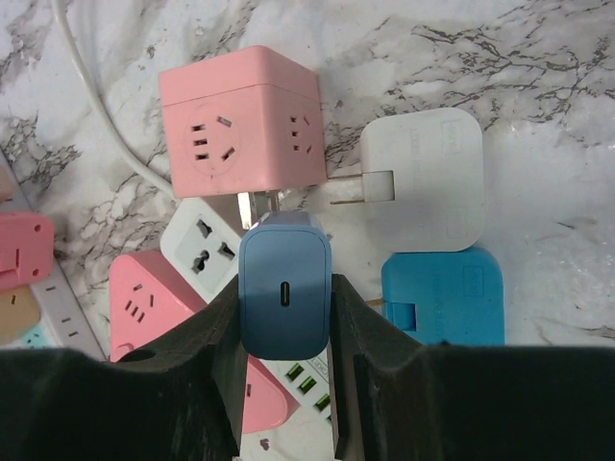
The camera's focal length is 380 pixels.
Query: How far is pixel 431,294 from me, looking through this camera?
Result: 180 millimetres
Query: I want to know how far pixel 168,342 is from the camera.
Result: 83 millimetres
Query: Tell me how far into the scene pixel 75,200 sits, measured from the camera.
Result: 301 millimetres
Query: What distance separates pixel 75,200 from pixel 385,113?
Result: 256 millimetres
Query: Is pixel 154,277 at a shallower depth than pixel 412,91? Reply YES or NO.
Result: NO
